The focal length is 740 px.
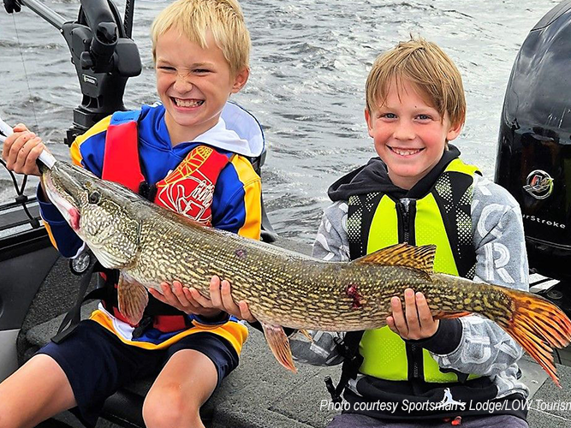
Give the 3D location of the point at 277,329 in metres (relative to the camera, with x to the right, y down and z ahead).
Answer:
(-0.02, 0.35, 2.25)

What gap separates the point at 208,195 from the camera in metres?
2.65

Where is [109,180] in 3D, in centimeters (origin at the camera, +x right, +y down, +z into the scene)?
(-64, -12, 268)

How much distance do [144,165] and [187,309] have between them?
636mm

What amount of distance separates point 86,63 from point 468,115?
612cm

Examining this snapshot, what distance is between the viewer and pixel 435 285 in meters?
1.95

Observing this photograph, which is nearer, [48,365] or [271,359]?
[48,365]

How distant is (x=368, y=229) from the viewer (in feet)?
7.60

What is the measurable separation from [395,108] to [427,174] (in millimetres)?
233

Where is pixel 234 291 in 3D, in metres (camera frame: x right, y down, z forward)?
(-0.16, 0.23, 2.23)

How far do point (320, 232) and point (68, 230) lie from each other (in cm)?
98

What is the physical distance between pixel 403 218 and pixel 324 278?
0.37 meters

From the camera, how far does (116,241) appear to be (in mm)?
2363

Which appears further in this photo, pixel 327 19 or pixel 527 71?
pixel 327 19

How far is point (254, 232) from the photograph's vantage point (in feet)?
8.78

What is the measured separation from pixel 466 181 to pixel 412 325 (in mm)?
527

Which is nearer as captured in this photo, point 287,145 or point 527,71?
point 527,71

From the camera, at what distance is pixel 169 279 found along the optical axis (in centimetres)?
231

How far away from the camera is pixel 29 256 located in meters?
3.30

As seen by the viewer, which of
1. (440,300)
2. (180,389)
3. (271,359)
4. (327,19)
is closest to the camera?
(440,300)

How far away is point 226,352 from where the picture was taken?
2600 mm

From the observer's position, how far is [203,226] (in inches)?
92.5

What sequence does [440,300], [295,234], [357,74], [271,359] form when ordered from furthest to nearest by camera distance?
[357,74], [295,234], [271,359], [440,300]
